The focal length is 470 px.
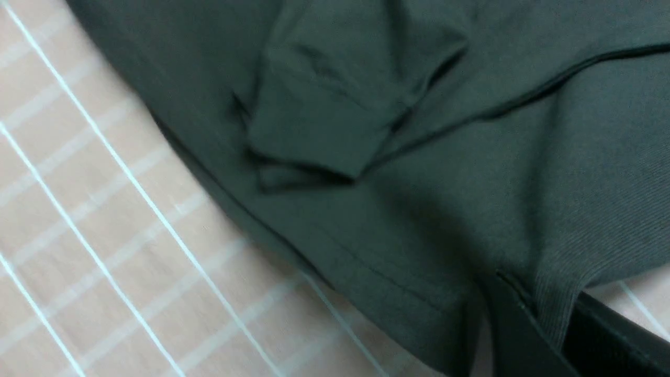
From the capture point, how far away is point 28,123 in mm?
310

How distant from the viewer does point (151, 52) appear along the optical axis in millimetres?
313

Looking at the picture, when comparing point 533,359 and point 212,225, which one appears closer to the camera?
point 533,359

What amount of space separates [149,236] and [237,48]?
0.440 feet

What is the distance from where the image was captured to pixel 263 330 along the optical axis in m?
0.290

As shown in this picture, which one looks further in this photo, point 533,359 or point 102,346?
point 102,346

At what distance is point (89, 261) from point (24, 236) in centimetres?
4.6

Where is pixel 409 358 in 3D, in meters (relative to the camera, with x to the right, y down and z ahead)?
(0.044, 0.099, 0.286)

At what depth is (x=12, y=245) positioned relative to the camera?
0.984ft

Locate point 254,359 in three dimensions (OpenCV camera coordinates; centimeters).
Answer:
(-5.0, 10.1, 28.9)

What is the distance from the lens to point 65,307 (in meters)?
0.294

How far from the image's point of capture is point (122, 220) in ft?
0.984

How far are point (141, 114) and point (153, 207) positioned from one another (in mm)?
62

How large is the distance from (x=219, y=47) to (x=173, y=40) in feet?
0.103

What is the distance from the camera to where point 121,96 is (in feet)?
1.020

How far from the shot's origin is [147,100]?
0.305 meters

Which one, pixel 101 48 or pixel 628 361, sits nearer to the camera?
pixel 628 361

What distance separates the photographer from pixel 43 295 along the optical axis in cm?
29.6

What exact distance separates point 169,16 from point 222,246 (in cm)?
15.8

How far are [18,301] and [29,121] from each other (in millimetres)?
115

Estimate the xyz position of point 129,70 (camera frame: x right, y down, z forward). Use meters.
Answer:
(-0.135, -0.081, 0.309)
